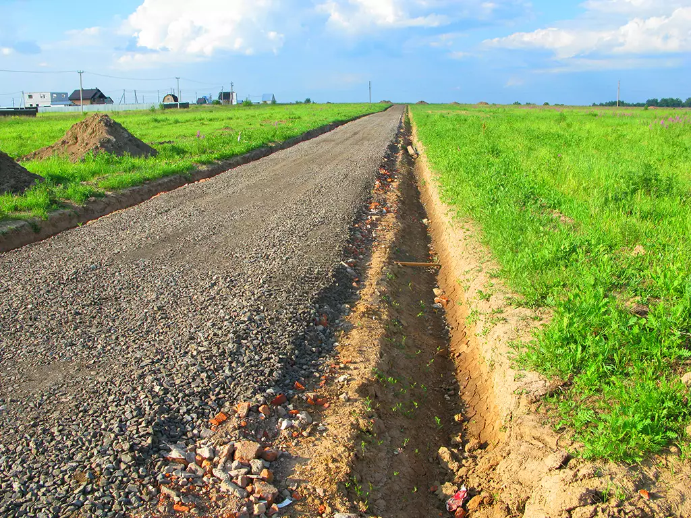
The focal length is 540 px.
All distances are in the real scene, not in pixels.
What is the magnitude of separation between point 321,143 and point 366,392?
18.8m

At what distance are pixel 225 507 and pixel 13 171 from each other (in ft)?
35.3

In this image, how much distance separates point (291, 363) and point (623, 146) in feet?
43.6

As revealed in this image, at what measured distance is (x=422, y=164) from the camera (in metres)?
17.8

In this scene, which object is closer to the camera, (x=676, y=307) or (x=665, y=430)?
(x=665, y=430)

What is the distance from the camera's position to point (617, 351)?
4.08m

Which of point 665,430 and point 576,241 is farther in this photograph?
point 576,241

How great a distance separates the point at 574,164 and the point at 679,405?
845cm

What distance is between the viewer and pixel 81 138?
16.5 meters

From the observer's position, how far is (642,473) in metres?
3.13

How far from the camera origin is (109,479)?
3.08 metres

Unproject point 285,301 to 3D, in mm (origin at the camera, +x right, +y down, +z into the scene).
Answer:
(-628, 439, 5594)

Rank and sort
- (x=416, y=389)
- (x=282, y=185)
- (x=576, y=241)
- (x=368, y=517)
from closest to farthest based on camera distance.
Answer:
(x=368, y=517)
(x=416, y=389)
(x=576, y=241)
(x=282, y=185)

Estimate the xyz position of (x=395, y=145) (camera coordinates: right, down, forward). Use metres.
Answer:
(2.13, -4.82, 22.78)

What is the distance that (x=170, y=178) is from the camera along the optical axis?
13438 millimetres

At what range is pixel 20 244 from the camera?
28.2 ft

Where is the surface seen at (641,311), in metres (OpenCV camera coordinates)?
(2.49, 0.44, 4.53)

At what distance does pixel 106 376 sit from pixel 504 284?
411 cm

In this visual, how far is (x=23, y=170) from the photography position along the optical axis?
37.7 feet

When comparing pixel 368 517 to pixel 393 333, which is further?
pixel 393 333

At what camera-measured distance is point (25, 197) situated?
401 inches

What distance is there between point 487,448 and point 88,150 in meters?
15.0

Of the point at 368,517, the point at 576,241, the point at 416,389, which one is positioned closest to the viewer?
the point at 368,517
